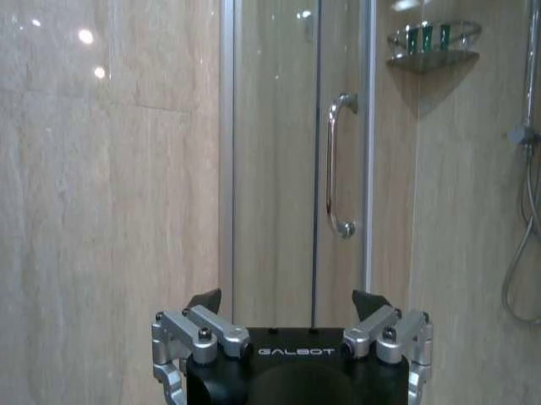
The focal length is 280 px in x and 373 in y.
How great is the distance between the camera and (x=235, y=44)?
2.319ft

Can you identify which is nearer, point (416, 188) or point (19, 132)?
point (19, 132)

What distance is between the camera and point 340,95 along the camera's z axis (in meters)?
0.395

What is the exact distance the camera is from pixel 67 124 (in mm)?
577

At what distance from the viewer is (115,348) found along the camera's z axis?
64.4 cm

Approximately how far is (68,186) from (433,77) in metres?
1.217

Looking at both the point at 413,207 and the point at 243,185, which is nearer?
the point at 243,185

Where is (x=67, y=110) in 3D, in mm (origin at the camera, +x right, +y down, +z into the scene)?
(-438, -152, 575)

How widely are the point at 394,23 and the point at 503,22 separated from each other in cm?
32.7

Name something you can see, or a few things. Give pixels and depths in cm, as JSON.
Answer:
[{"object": "corner shelf", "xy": [433, 46], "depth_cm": 99.8}]

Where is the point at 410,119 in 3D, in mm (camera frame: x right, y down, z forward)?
(544, -265, 1107)

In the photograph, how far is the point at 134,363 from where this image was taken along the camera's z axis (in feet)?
2.188

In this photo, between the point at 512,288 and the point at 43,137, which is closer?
the point at 43,137

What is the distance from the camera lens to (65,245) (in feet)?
1.927

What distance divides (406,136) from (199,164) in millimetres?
826

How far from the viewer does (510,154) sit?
862mm

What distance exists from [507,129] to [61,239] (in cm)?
125.0

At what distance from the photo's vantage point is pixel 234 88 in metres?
0.713
